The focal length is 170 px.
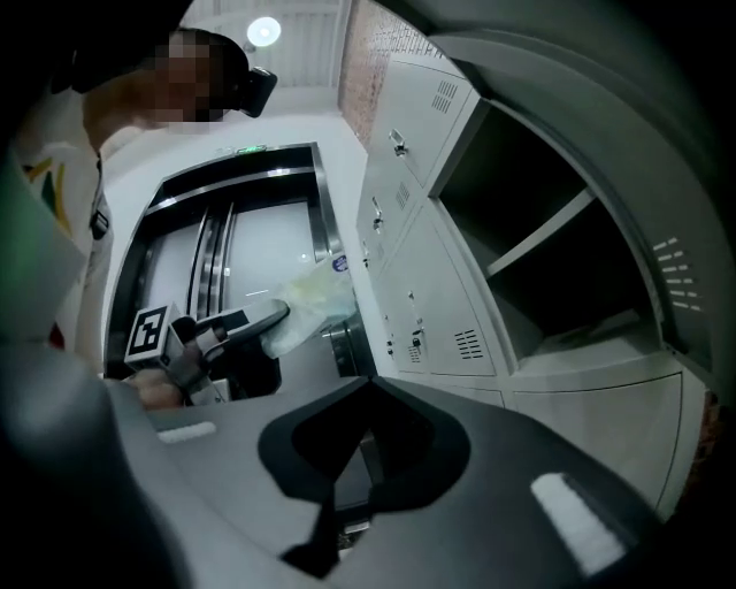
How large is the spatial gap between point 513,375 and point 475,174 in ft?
1.365

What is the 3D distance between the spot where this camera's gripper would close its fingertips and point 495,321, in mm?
286

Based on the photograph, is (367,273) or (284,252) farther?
(284,252)

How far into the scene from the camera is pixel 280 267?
1127 mm

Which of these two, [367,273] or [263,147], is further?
[263,147]

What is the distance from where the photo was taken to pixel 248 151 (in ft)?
4.069

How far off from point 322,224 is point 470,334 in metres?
1.287

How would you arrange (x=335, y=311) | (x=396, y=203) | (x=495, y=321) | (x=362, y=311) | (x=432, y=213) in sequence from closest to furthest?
(x=335, y=311) < (x=495, y=321) < (x=432, y=213) < (x=396, y=203) < (x=362, y=311)

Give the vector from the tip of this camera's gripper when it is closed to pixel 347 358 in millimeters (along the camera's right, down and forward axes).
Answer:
(-118, 321, 841)

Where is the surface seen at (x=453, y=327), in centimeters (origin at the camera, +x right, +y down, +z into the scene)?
(19.2, 8.0, 37.3)

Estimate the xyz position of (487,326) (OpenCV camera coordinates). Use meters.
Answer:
(0.215, 0.062, 0.282)

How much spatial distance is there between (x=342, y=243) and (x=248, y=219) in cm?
94.9

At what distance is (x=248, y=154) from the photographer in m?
1.259

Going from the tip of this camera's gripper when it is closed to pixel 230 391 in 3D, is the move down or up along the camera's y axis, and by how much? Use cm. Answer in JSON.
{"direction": "down", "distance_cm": 3.9}

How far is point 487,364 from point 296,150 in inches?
86.19

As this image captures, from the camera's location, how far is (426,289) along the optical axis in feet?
1.510

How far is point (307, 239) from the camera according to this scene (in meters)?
1.247

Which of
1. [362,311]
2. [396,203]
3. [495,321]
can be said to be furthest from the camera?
[362,311]

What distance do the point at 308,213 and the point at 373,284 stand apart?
3.066 ft

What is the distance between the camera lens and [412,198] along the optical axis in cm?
43.2

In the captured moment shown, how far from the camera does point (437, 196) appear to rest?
0.367 m

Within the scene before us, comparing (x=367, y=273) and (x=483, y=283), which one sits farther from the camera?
(x=367, y=273)

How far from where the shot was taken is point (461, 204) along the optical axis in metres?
0.393

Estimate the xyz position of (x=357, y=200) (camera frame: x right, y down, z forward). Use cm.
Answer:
(-9.5, -68.2, 120.2)

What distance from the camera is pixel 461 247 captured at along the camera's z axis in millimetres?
322

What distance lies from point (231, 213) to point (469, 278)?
5.582 feet

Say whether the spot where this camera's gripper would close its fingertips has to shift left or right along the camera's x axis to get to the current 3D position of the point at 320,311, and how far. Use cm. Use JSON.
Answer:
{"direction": "left", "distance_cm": 5.1}
